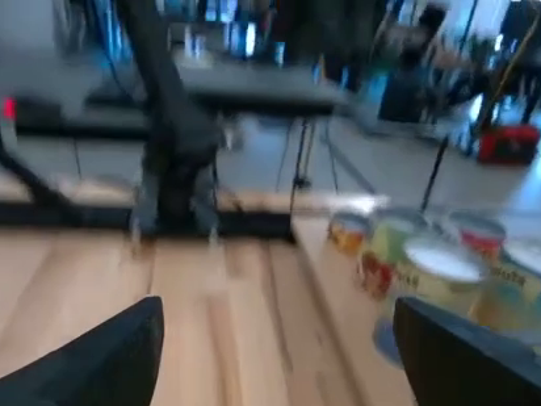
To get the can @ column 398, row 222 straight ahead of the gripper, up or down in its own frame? down
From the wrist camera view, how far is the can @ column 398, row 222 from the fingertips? 13.4 in
